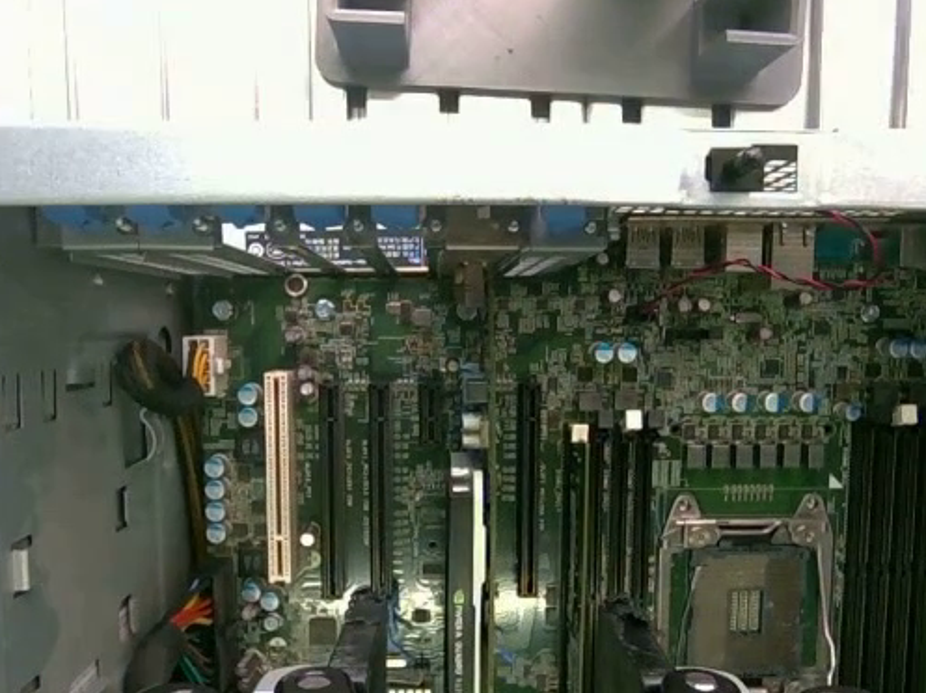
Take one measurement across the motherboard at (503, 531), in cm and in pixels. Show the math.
True size ≈ 26.7 cm
Edge pixels: (235, 564), (855, 490)
Size in pixels = √((855 − 235)² + (564 − 490)²) = 624 px
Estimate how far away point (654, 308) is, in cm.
29.9
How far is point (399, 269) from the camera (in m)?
0.29
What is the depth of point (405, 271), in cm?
29.0
